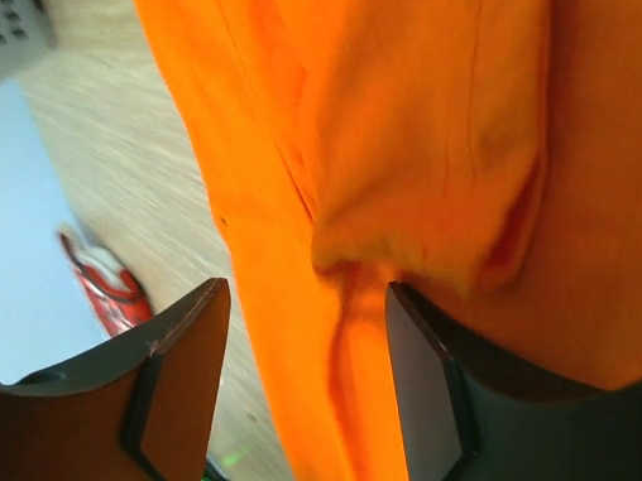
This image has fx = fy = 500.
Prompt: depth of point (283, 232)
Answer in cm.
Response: 17.7 cm from the camera.

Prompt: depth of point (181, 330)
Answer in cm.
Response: 9.9 cm from the camera.

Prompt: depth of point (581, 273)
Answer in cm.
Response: 9.9 cm from the camera.

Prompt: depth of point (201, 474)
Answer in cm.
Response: 11.7 cm from the camera.

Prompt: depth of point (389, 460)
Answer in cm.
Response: 18.7 cm from the camera.

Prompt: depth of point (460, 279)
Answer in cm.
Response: 11.2 cm from the camera.

